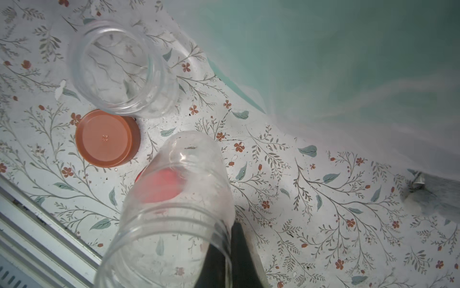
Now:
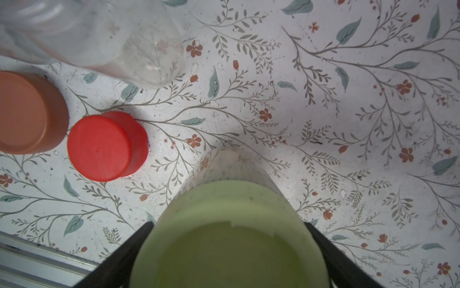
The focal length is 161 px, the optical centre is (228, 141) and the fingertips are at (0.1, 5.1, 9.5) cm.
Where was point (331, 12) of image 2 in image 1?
[324, 162]
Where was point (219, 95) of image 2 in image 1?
[243, 180]
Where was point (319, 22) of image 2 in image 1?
[316, 165]
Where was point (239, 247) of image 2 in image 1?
out of view
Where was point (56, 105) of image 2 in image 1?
[135, 142]
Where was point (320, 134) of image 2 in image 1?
[294, 230]
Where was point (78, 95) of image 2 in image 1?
[151, 140]
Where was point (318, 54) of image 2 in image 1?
[309, 182]
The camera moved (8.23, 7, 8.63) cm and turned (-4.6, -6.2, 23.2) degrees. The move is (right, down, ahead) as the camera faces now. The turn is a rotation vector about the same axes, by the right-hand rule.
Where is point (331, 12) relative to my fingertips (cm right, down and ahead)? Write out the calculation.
Match in image 1: (324, 162)
Lens distortion: small, but non-square pixels can throw off triangulation
Depth: about 17.6 cm
Right of the camera: about 11.3 cm
Down from the camera: about -13.1 cm
From the fingertips = (right, down, depth) - fingertips = (11.3, -13.1, 17.6) - (0.1, 5.1, 9.5) = (11.2, -18.2, 8.1) cm
Between the fingers? no
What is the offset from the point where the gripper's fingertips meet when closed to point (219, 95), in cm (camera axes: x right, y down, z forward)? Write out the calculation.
Match in image 1: (243, 180)
Lens distortion: small, but non-square pixels can throw off triangulation
Depth: about 18.6 cm
Right of the camera: about -1.0 cm
Down from the camera: about -4.9 cm
From the fingertips = (right, down, depth) - fingertips = (-1.0, -4.9, 18.6) - (0.1, 5.1, 9.5) = (-1.1, -10.0, 9.1) cm
Between the fingers? no
